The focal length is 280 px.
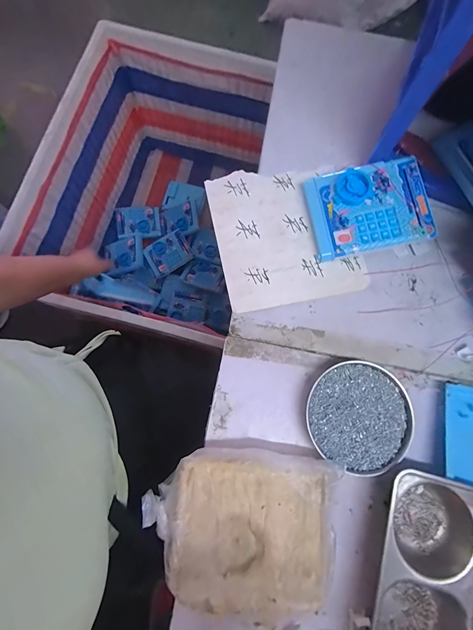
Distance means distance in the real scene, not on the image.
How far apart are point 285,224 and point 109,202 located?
2.925 ft

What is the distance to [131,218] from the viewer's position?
1.115 meters

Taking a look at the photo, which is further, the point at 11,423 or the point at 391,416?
the point at 391,416

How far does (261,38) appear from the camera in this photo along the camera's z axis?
153.7cm

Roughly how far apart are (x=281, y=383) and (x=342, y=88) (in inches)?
19.78

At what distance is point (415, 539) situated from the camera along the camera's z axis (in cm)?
35.2

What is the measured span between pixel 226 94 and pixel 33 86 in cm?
100.5

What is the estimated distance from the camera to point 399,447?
36.1 centimetres

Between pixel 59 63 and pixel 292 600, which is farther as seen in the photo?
pixel 59 63

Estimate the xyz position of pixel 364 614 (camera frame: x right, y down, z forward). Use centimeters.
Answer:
(15.1, 35.4, 33.5)

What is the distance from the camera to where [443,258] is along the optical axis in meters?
0.433

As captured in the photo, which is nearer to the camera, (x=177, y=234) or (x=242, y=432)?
(x=242, y=432)

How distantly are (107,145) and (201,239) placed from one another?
44.3cm

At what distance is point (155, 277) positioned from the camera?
3.432 feet

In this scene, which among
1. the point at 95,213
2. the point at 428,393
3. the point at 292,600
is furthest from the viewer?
the point at 95,213

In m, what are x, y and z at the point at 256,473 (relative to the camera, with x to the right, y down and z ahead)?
(0.023, 0.190, 0.339)

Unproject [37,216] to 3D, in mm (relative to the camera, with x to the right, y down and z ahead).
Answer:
(-542, -269, 774)

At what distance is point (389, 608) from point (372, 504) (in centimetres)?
10.9

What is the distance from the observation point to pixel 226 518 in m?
0.333

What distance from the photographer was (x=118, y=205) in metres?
1.136

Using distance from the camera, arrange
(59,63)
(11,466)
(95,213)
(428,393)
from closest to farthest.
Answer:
1. (11,466)
2. (428,393)
3. (95,213)
4. (59,63)

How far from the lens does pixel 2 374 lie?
8.81 inches

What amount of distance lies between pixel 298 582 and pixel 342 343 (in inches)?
11.18
